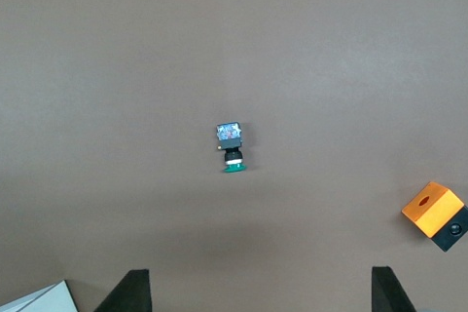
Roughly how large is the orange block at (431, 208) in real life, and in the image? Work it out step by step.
Real size ≈ 7.0 cm
Opposite edges: (416, 224), (450, 190)
Size in the image = √((450 - 416)² + (224 - 190)²) = 48 px
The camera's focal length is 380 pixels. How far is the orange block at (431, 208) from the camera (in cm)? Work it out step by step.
Distance from the camera = focal length · real size / size in the image = 380 · 7.0 / 48 = 55.4 cm
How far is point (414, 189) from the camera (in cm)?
62.5
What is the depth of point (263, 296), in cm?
64.4
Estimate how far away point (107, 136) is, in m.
0.632
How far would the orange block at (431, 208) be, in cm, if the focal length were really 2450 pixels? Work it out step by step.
Distance from the camera = focal length · real size / size in the image = 2450 · 7.0 / 48 = 357.3 cm
